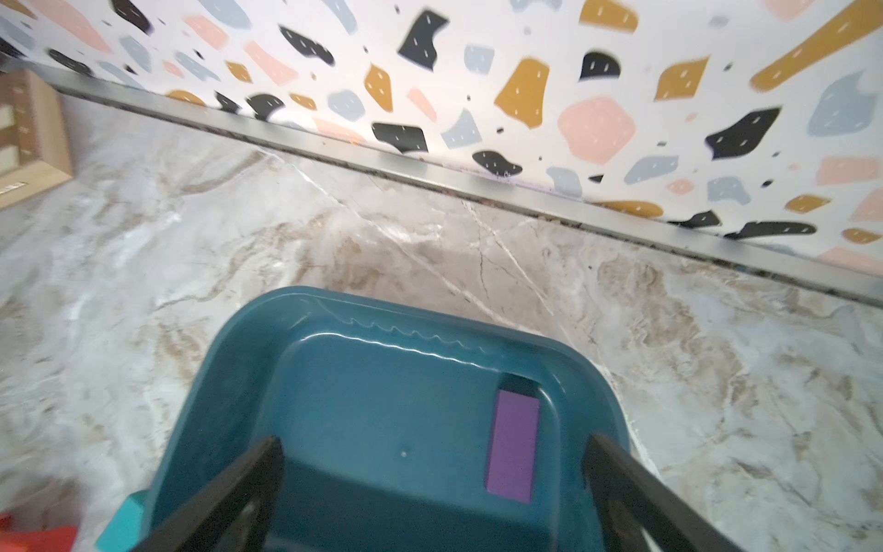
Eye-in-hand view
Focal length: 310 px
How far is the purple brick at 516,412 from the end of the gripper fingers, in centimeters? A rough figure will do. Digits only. 14
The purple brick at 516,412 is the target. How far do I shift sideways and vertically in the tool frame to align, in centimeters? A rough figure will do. 6 right / 9 down
